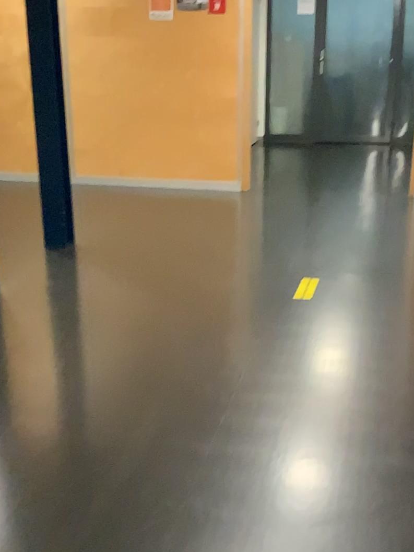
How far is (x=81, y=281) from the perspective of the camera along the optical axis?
15.2 feet

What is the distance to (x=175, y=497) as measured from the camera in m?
2.59

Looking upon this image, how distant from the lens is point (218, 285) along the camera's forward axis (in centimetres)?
456

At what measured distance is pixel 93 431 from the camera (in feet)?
10.1

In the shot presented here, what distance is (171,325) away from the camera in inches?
160

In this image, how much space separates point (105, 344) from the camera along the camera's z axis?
3.88 metres

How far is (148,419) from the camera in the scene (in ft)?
10.4

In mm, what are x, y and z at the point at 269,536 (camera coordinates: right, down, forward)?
(181, 757, 2363)

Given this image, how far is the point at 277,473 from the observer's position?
2743 millimetres

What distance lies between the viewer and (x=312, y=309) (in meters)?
4.27
